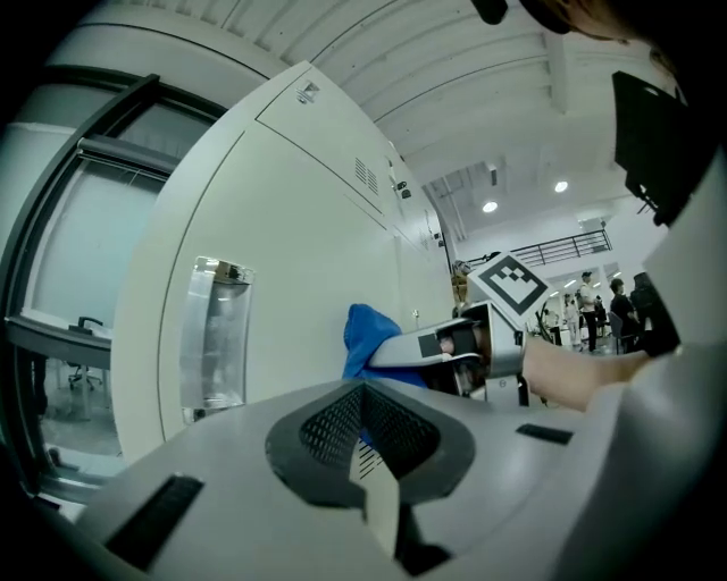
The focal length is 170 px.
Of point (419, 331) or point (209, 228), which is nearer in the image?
point (209, 228)

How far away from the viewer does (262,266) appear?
0.12m

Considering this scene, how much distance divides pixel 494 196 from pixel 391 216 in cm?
692.7

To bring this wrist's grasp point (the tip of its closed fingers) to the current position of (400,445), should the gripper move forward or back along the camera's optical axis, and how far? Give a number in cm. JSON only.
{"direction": "back", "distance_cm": 4.0}

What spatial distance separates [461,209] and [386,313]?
6963 mm

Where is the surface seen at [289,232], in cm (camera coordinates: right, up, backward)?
(-6.8, 5.6, -14.9)

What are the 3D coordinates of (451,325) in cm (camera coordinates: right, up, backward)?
(7.7, -2.9, -13.7)

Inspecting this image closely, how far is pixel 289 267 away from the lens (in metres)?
0.14

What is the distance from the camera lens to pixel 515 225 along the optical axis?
509.9 cm

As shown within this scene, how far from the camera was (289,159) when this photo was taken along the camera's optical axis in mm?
159

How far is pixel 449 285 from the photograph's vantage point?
73.4 centimetres

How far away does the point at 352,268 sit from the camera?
21.3 centimetres

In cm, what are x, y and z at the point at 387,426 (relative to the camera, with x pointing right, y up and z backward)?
(1.4, -7.4, -8.0)

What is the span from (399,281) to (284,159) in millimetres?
255

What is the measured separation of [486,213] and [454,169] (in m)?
5.93

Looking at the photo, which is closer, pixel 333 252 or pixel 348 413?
pixel 348 413

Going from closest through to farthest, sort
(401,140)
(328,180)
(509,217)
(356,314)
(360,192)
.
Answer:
(356,314) < (328,180) < (360,192) < (401,140) < (509,217)

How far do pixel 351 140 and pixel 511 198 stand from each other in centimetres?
726.0

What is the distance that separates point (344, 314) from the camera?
0.19 metres

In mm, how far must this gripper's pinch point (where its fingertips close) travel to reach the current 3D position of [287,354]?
70

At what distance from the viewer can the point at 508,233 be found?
5301 mm

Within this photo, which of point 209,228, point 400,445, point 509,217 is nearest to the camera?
point 400,445

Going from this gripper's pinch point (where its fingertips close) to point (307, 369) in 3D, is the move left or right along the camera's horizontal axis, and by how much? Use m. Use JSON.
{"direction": "left", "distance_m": 0.055}

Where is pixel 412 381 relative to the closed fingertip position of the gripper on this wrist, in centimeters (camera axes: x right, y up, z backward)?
(4.2, -3.5, -4.3)

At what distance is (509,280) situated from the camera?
0.13 m

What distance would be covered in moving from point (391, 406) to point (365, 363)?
8.0 centimetres
